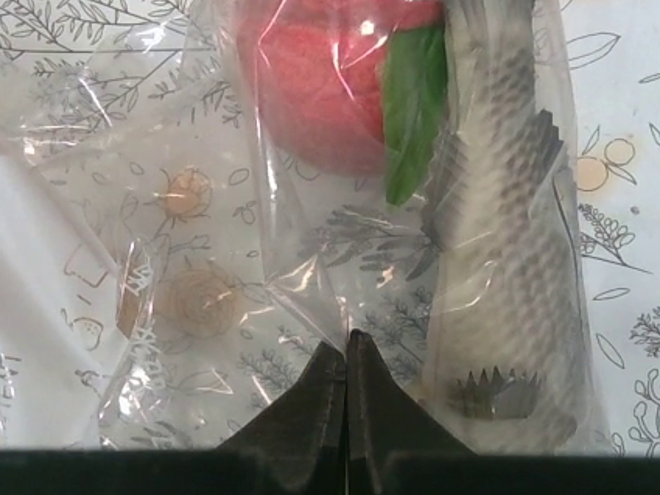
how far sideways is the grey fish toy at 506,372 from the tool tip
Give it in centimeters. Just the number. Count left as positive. -3.4
